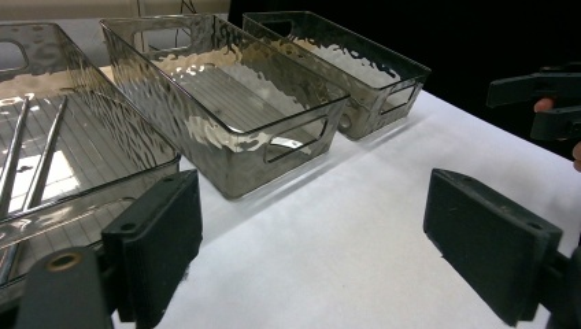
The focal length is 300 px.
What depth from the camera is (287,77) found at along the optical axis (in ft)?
1.22

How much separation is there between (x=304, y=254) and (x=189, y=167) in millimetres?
140

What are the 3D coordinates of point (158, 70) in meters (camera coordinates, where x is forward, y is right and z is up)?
(0.277, -0.124, 0.088)

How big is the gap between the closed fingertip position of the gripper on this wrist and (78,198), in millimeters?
128

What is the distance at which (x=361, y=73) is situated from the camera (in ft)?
1.68

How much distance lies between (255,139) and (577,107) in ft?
0.81

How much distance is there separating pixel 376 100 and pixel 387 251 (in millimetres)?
180

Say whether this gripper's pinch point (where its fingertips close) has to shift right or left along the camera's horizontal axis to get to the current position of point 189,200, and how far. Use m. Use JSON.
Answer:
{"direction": "left", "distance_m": 0.040}

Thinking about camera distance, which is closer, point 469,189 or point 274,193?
point 469,189

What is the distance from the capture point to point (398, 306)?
0.743 feet

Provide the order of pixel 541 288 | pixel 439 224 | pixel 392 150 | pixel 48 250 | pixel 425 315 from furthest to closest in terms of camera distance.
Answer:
pixel 392 150, pixel 425 315, pixel 48 250, pixel 439 224, pixel 541 288

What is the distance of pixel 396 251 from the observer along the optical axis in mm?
266

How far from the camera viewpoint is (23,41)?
30.0cm

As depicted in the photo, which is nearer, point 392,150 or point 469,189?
point 469,189

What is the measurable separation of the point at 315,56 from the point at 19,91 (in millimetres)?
339

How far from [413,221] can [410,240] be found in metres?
0.03

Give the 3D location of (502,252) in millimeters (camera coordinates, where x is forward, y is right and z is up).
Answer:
(67, 48, -20)

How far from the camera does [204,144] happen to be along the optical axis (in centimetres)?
26.2

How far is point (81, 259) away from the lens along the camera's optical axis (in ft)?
0.20

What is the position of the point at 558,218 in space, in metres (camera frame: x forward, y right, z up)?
(0.353, 0.320, -0.064)

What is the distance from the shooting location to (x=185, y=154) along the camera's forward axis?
0.30 meters

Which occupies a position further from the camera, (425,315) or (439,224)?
(425,315)

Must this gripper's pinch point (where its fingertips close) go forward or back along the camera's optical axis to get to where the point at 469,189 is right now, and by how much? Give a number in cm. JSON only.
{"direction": "back", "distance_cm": 3.7}

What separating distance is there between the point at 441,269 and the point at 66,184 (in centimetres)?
33.2

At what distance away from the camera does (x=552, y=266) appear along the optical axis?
2.39 inches

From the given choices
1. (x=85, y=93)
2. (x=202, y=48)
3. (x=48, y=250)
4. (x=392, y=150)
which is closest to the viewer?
(x=48, y=250)

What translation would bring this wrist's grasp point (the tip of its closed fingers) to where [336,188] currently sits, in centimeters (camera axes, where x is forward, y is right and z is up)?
(20.0, 3.9, -1.7)
